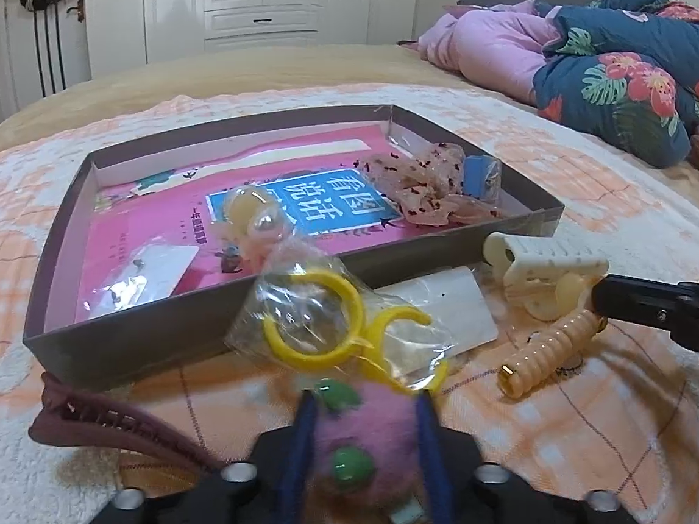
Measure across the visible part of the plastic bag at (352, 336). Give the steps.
Real size ≈ 7.9 cm
Edges: (254, 285), (440, 383)
Apparent size = √((440 - 254)² + (383 - 285)²) = 210 px
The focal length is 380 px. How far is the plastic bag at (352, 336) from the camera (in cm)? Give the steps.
Depth = focal length · real size / apparent size = 380 · 7.9 / 210 = 14.3 cm
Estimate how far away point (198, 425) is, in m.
0.13
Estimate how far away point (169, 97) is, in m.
0.53
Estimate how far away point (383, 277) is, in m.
0.17
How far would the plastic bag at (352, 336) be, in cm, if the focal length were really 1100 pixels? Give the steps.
Depth = focal length · real size / apparent size = 1100 · 7.9 / 210 = 41.4 cm
